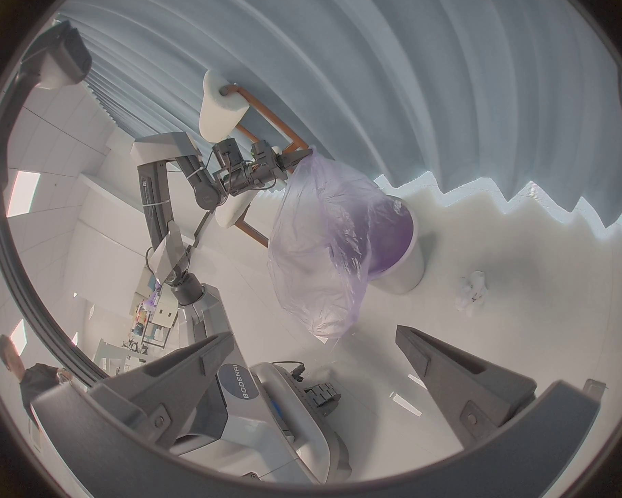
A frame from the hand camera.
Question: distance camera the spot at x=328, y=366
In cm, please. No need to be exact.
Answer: 57

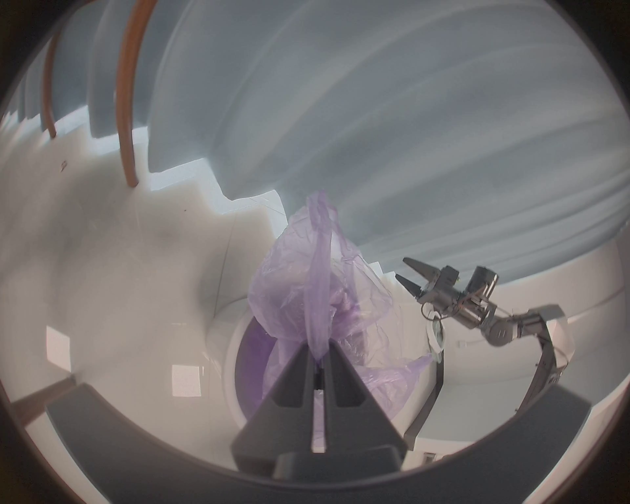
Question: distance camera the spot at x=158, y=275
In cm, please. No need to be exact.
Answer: 26

